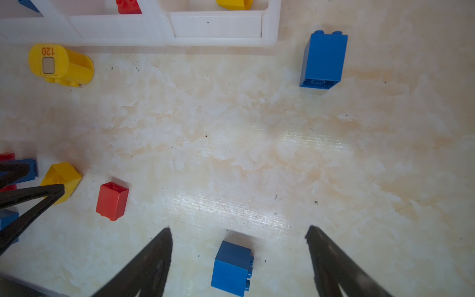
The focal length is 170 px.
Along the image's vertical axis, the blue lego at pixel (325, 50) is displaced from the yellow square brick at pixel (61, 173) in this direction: up.
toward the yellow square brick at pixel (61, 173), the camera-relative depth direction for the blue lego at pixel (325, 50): farther
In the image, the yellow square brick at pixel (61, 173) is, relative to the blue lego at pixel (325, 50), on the left.
